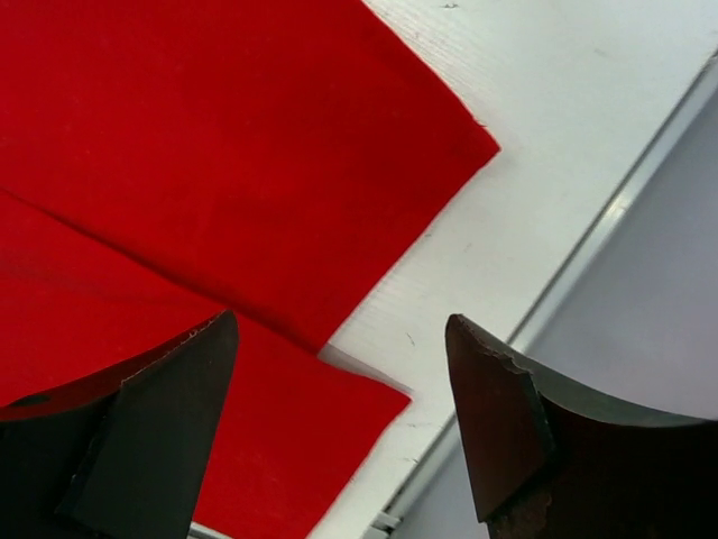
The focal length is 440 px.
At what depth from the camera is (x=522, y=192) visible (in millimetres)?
235

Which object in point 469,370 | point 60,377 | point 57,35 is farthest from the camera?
point 60,377

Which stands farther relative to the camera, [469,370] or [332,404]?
[332,404]

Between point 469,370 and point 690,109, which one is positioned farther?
point 690,109

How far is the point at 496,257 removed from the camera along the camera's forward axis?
24.9 cm

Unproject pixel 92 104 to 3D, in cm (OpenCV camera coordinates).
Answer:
(-13.4, -8.6, 21.8)

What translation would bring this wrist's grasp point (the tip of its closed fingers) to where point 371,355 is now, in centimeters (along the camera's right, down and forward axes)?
(1.4, 3.2, 12.3)

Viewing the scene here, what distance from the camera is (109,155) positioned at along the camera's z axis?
0.745ft

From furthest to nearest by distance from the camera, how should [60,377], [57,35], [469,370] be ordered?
[60,377] → [57,35] → [469,370]

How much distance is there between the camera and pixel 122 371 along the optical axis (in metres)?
0.093

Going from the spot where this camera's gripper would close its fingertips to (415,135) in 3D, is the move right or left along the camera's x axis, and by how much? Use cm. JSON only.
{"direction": "right", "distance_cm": 3.5}

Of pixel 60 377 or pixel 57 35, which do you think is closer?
pixel 57 35

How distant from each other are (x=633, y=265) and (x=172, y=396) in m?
0.256

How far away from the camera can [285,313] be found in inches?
10.25

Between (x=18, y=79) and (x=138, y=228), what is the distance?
0.289 ft

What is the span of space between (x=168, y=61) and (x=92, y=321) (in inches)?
6.24

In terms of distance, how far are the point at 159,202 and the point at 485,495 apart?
0.695 ft

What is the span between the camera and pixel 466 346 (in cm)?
12.5

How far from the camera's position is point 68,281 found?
0.251m

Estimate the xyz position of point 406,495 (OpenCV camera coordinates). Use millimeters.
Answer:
(36, 166, 330)

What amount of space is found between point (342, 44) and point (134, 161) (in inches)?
4.83

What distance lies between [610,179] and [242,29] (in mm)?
202

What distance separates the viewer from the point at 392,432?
0.294m

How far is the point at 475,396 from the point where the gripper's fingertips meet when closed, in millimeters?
52

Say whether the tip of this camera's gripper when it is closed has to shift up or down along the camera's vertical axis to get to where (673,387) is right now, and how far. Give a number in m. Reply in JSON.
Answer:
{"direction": "down", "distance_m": 0.039}

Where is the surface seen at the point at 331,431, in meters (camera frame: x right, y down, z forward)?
(-0.019, 0.103, 0.292)

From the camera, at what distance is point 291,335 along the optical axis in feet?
0.871
